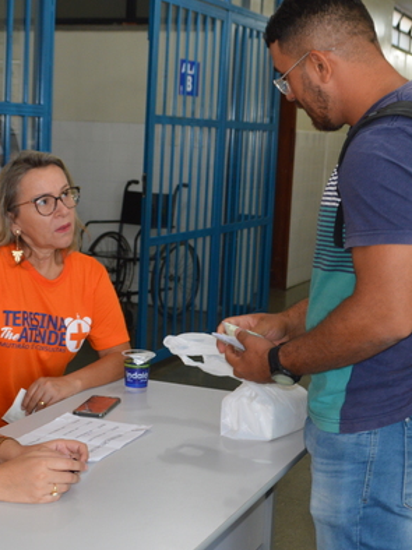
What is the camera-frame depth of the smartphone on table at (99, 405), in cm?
212.1
